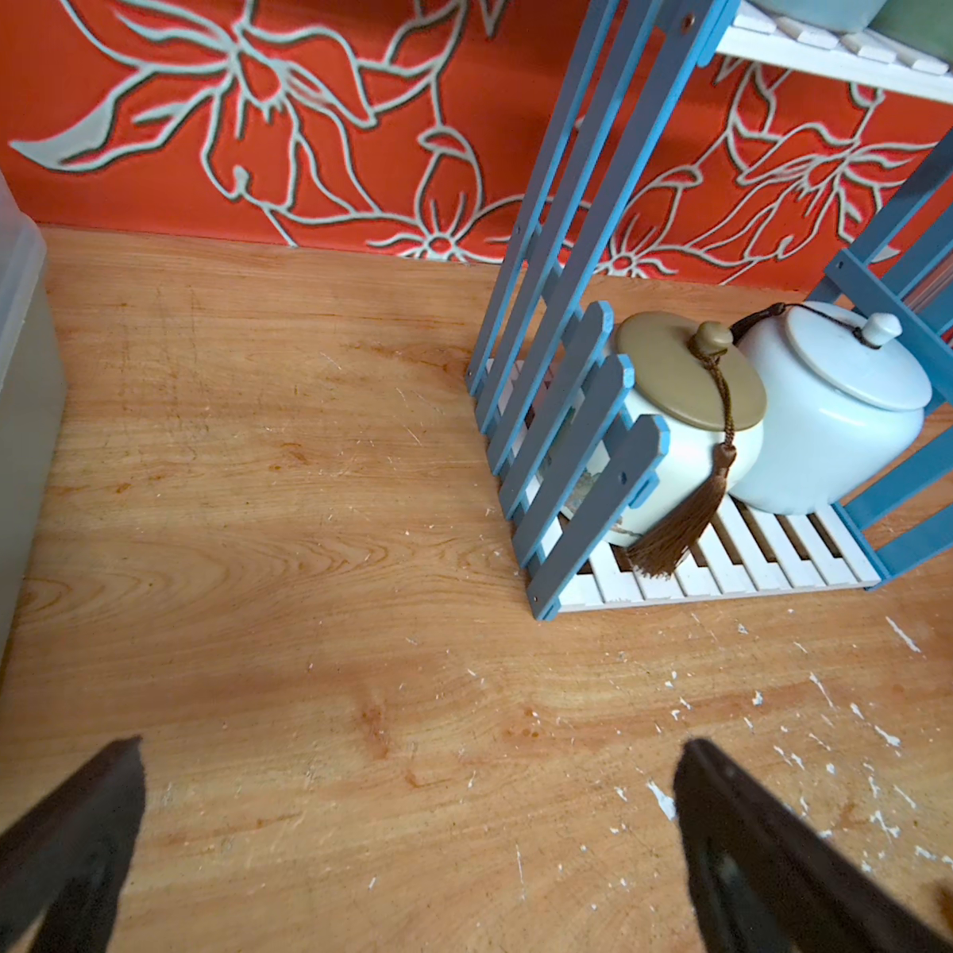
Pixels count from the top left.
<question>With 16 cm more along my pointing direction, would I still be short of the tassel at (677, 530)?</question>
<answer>yes</answer>
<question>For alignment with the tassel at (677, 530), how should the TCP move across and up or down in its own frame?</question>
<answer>Shift 16.6 cm right and 9.4 cm down.</answer>
